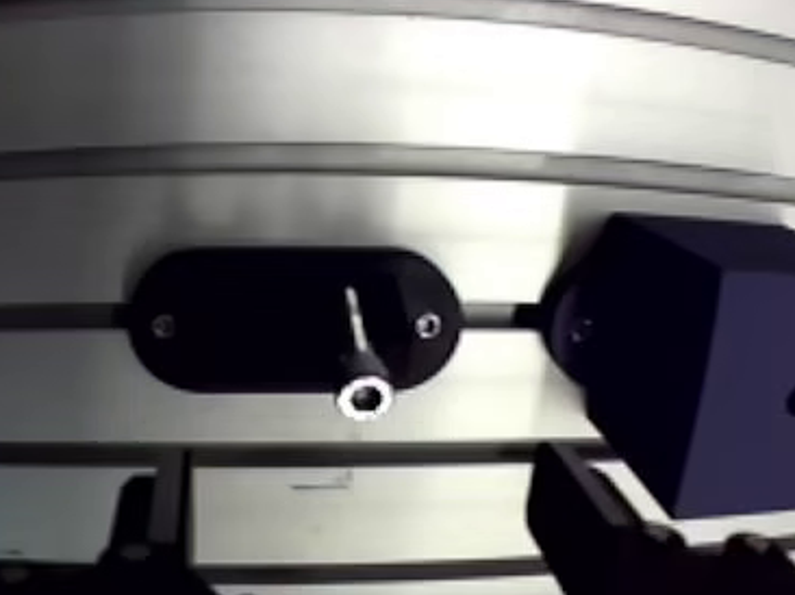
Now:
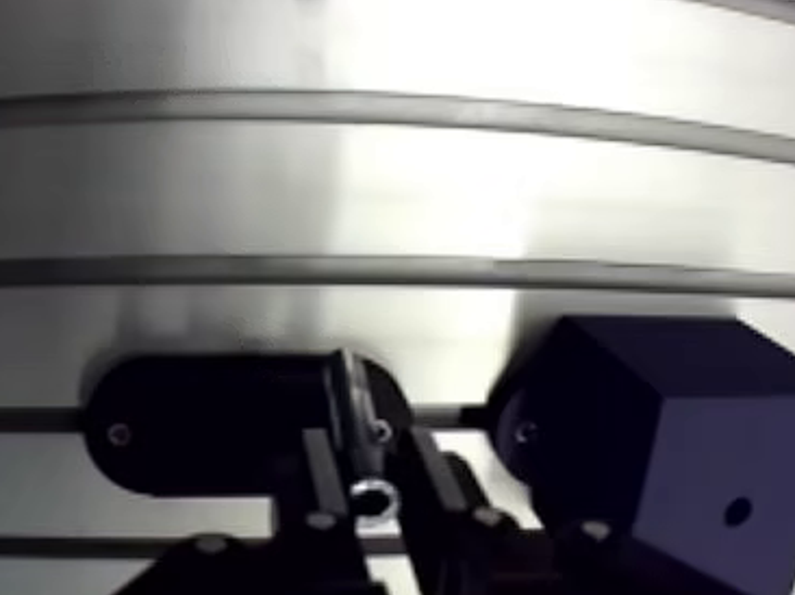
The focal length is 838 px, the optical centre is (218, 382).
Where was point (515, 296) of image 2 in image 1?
[567, 192]
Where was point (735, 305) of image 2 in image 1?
[780, 211]
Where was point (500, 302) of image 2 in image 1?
[552, 199]
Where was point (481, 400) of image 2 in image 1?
[534, 300]
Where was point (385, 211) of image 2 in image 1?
[434, 101]
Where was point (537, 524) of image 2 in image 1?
[592, 432]
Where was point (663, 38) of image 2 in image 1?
out of view
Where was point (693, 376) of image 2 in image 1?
[750, 261]
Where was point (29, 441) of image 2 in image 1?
[68, 342]
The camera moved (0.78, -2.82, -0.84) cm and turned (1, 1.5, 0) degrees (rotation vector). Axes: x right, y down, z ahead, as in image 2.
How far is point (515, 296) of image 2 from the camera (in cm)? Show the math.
In image 1: (567, 192)
Lens distortion: too large to triangulate
Estimated depth ≈ 25.7 cm
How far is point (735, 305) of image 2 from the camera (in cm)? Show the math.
In image 1: (780, 211)
Lens distortion: too large to triangulate
Estimated depth ≈ 25.7 cm
